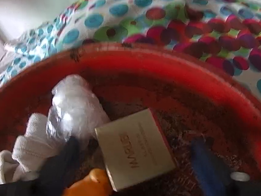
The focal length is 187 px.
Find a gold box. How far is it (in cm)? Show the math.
Position in the image: (138, 148)
Endpoints: (103, 160), (164, 138)
Size in the image = sqrt((164 - 103)^2 + (160 - 138)^2) = 65 px
Actual size: about 4.1 cm
Depth = focal length * actual size / size in the image = 187 * 4.1 / 65 = 11.8 cm
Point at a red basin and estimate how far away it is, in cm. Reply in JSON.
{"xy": [198, 72], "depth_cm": 14.9}
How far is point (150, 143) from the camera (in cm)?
11.3
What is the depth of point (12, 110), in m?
0.177
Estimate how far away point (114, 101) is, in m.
0.184
